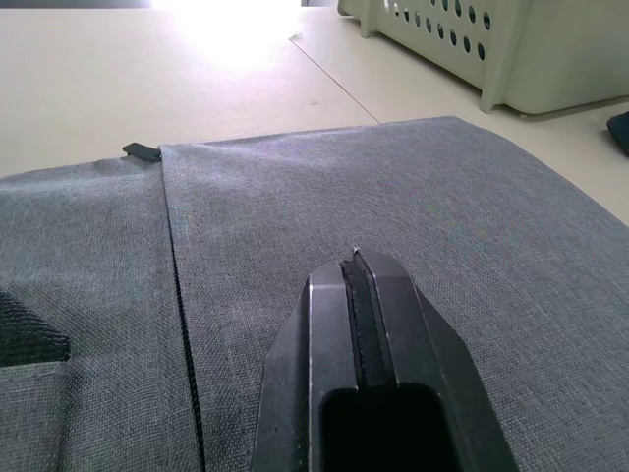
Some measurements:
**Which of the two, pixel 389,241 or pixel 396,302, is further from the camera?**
pixel 389,241

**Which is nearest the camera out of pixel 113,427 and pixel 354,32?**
pixel 113,427

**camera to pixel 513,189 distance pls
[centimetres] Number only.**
17

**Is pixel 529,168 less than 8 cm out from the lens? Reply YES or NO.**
NO

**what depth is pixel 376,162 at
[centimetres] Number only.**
17

